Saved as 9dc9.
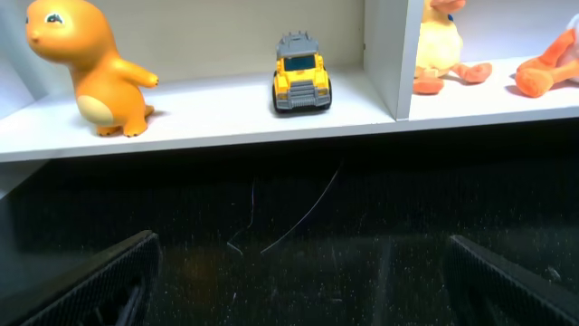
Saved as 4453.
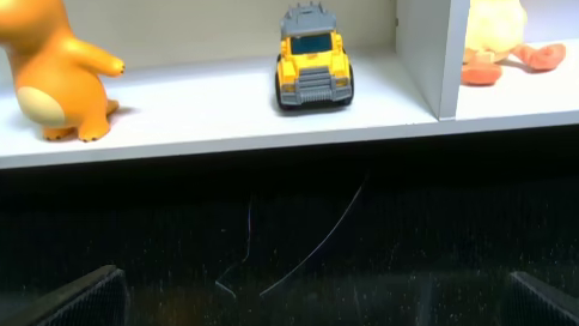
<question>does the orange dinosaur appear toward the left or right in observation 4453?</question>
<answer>Left.</answer>
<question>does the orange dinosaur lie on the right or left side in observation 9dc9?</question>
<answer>Left.</answer>
